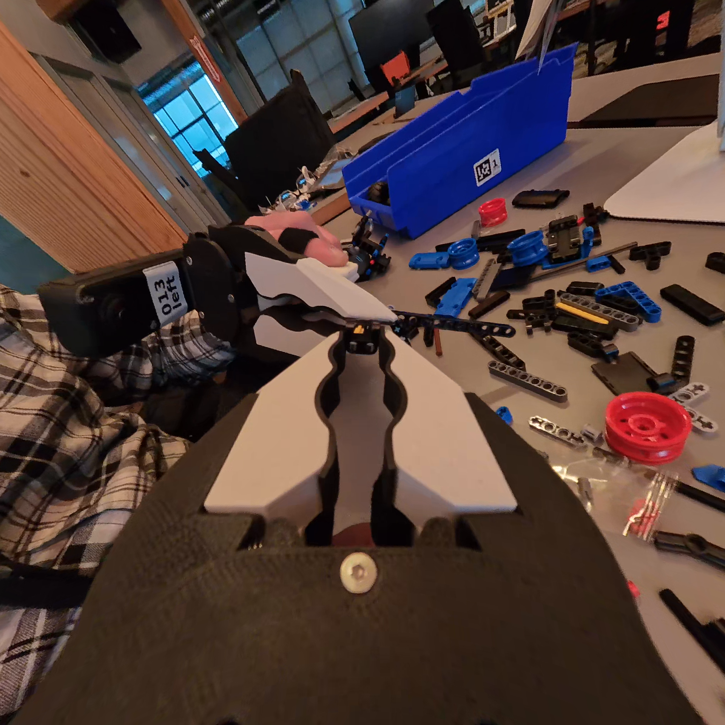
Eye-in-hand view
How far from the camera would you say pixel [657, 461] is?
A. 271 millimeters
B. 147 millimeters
B.
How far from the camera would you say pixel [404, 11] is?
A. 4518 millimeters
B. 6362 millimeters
A.
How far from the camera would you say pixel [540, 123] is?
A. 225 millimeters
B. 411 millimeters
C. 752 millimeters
B.
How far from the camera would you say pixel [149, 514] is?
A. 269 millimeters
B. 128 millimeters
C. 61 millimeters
C.
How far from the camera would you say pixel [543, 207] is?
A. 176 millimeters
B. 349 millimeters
B.
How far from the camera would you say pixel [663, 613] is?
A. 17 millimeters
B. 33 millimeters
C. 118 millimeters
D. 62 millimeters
C.
